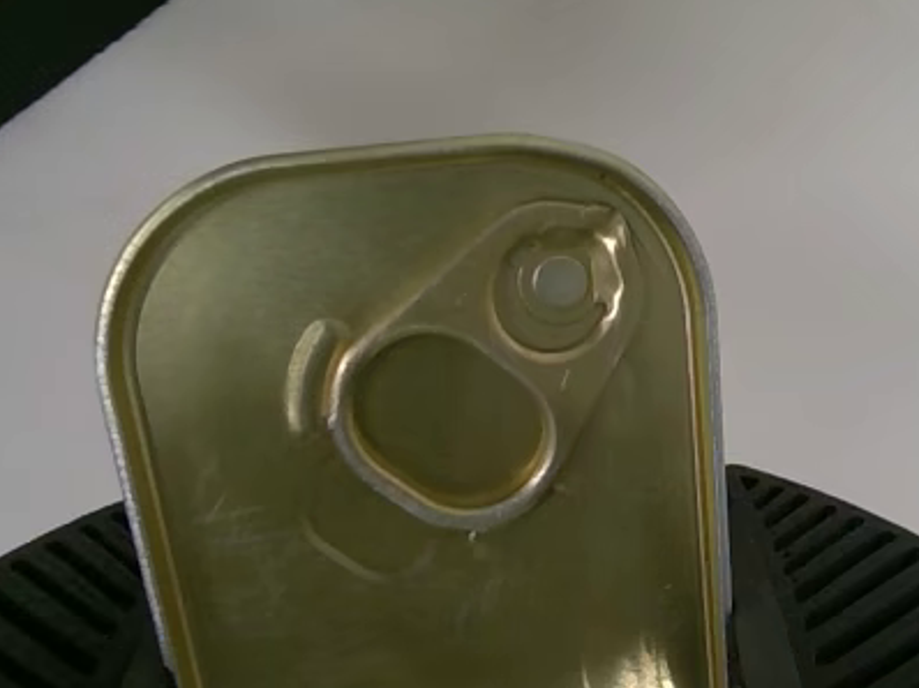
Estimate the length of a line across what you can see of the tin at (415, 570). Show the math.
Actual size ≈ 5.5 cm
Opposite edges: (148, 585), (725, 553)
Apparent size = sqrt((725 - 148)^2 + (585 - 553)^2) = 578 px
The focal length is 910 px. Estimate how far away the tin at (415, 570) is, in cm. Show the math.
Distance = focal length * actual size / apparent size = 910 * 5.5 / 578 = 8.7 cm
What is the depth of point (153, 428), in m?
0.08
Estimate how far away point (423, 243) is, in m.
0.08
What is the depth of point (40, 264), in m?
0.22
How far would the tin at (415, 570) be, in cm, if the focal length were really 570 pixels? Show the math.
Distance = focal length * actual size / apparent size = 570 * 5.5 / 578 = 5.4 cm
